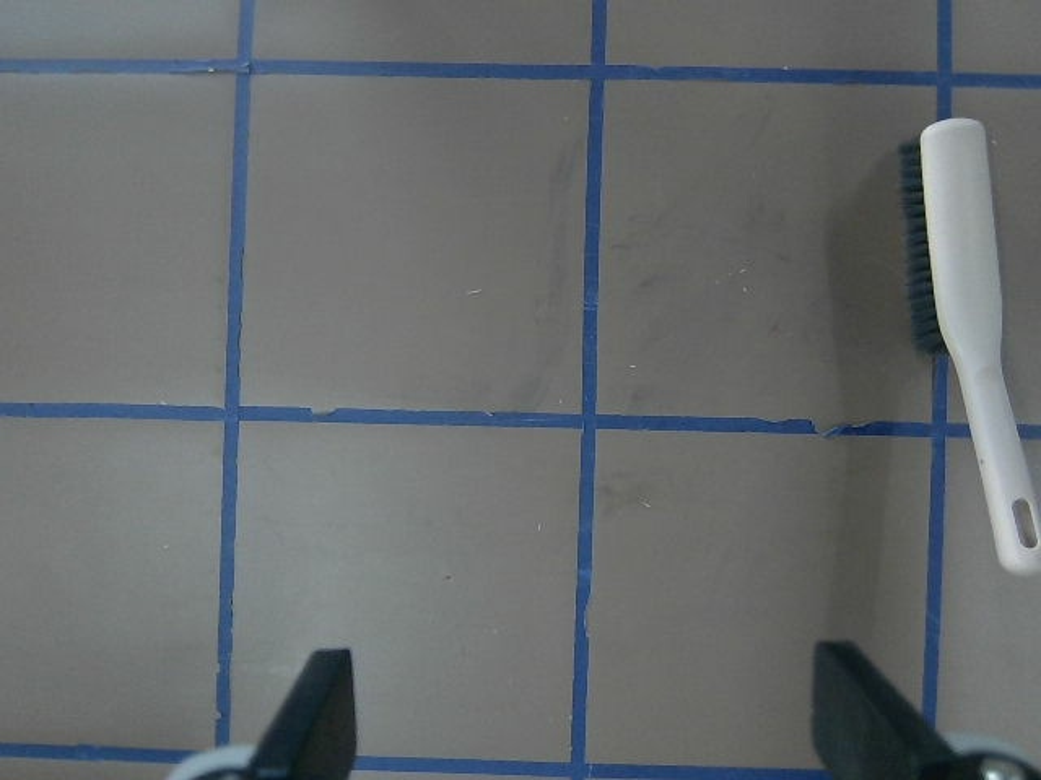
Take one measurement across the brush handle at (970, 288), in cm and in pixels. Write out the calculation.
Real size ≈ 27.0 cm
Opposite edges: (946, 120), (1011, 570)
Size in pixels = √((1011 - 946)² + (570 - 120)²) = 455 px
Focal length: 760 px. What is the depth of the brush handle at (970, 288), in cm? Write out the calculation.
Depth = focal length × real size / size in pixels = 760 × 27.0 / 455 = 45.1 cm
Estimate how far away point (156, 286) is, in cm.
52.0
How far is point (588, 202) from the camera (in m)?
0.52
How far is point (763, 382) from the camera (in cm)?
51.3
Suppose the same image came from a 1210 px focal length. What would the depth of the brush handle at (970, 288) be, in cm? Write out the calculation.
Depth = focal length × real size / size in pixels = 1210 × 27.0 / 455 = 71.8 cm
